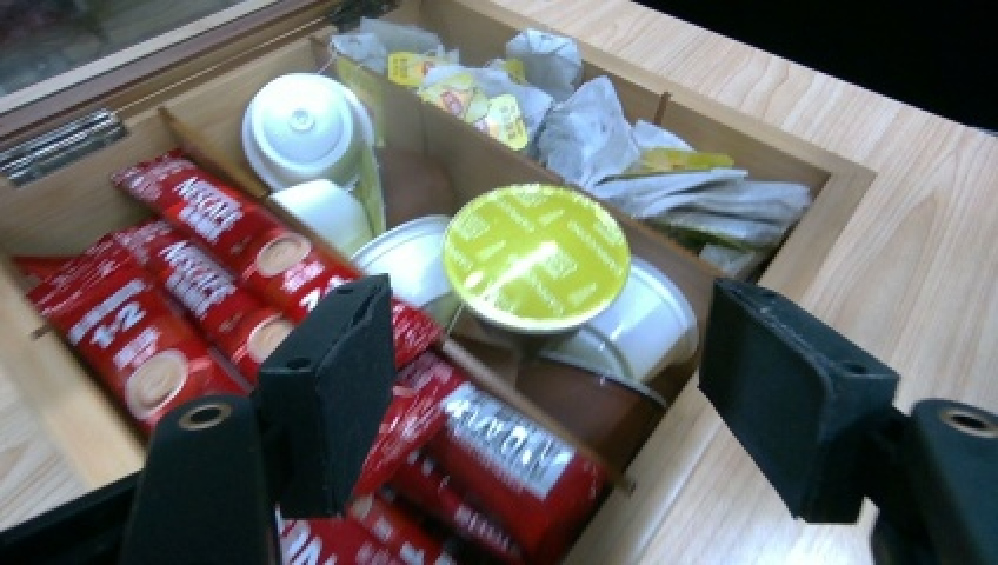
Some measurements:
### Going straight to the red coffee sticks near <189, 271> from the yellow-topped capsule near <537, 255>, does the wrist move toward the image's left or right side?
Left

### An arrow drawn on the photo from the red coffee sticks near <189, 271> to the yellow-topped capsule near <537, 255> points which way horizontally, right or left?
Right

